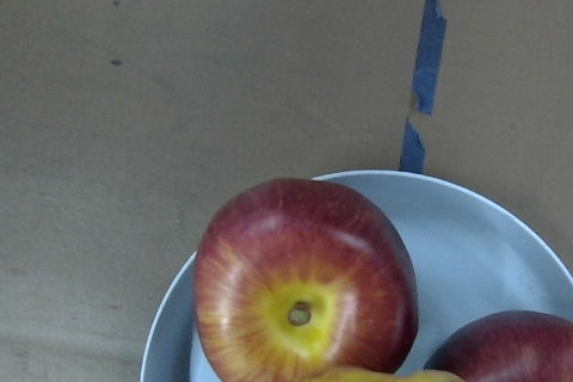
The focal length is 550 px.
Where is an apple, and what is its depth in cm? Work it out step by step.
Location: (307, 288)
Edge pixels: (195, 304), (410, 260)
Span in the image = sqrt((410 - 195)^2 + (304 - 260)^2) = 219 px
Real span ≈ 6.7 cm
Depth = focal length * real span / span in the image = 550 * 6.7 / 219 = 16.8 cm
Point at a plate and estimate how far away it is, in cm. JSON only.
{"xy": [481, 264], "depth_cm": 22.2}
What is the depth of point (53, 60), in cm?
22.7
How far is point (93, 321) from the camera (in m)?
0.234
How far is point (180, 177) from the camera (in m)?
0.229
